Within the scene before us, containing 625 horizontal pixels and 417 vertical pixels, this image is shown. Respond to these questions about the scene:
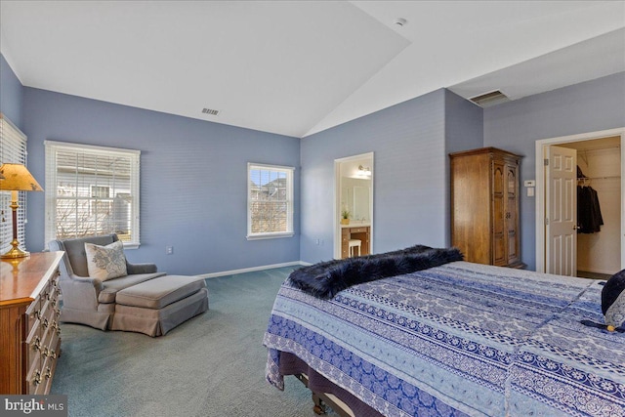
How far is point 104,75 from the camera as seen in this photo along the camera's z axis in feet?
12.4

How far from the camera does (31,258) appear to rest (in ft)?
7.26

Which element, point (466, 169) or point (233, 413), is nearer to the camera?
point (233, 413)

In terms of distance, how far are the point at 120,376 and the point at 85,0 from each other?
10.7ft

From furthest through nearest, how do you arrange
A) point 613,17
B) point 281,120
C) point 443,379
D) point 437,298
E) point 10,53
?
1. point 281,120
2. point 10,53
3. point 613,17
4. point 437,298
5. point 443,379

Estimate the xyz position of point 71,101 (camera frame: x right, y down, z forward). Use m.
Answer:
(-3.27, -1.46, 4.08)

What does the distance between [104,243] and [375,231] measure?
12.3 feet

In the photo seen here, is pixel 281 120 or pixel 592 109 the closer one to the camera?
pixel 592 109

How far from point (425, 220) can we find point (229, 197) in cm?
336

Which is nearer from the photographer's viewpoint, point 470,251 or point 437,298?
point 437,298

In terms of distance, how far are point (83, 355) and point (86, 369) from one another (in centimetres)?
27

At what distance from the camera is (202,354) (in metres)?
2.60

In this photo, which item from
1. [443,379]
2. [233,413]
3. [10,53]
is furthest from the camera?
[10,53]

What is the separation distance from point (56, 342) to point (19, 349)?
1.33m

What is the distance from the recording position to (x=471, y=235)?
150 inches

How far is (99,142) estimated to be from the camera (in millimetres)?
4289

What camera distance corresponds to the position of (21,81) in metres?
3.71

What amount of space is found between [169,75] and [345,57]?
91.1 inches

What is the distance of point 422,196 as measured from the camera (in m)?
4.22

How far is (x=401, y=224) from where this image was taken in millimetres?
4488

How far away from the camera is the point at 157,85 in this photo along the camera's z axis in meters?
4.11

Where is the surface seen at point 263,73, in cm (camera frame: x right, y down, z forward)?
(-68, -186, 414)

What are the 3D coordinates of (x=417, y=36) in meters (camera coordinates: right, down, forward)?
(1.18, -1.94, 3.38)
